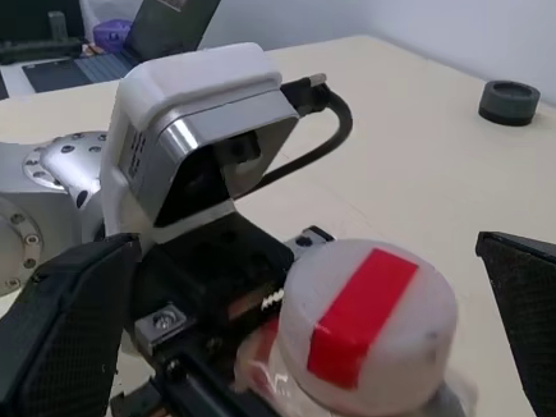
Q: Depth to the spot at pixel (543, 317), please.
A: Around 3.3 inches.
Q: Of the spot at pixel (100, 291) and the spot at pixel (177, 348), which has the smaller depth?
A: The spot at pixel (100, 291).
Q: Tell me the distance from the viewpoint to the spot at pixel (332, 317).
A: Around 4.0 inches.
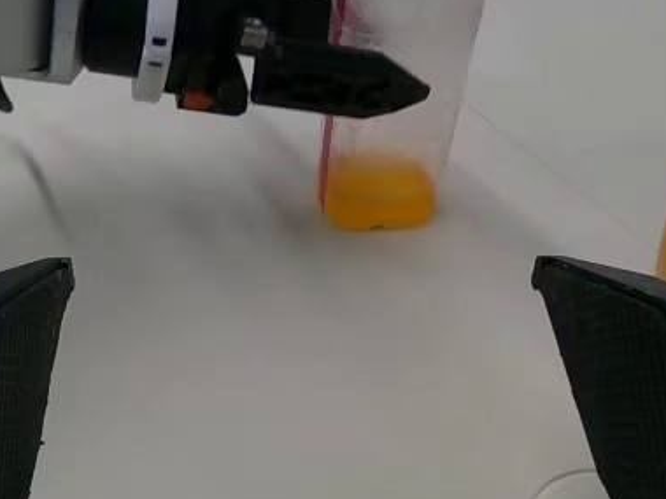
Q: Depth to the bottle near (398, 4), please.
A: Around 10.6 inches.
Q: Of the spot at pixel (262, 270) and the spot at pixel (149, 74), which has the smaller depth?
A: The spot at pixel (149, 74).
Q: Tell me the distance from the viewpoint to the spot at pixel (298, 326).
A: Around 11.3 inches.
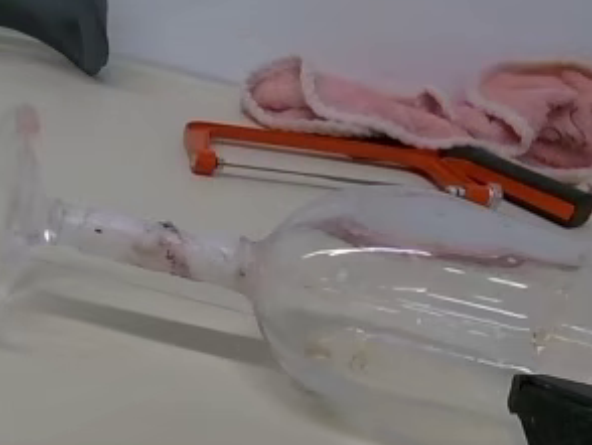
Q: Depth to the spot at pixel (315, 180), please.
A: Around 18.6 inches.
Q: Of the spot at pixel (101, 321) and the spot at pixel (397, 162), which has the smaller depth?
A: The spot at pixel (101, 321).
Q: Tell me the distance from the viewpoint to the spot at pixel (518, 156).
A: Around 23.2 inches.
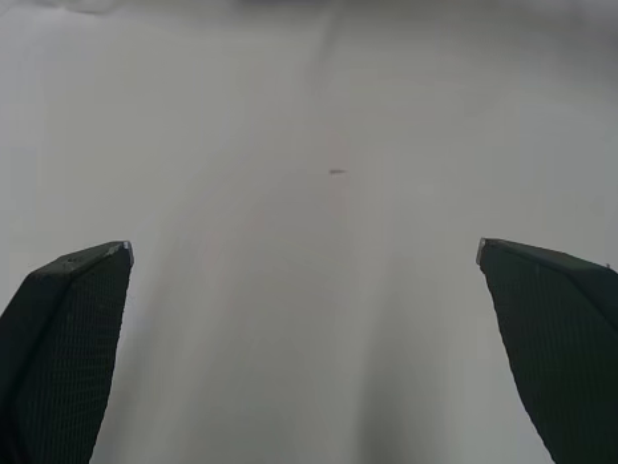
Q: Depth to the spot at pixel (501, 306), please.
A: Around 3.9 inches.
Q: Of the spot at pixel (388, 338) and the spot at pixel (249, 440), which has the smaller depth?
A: The spot at pixel (249, 440).
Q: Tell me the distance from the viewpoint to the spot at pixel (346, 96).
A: Around 10.3 inches.
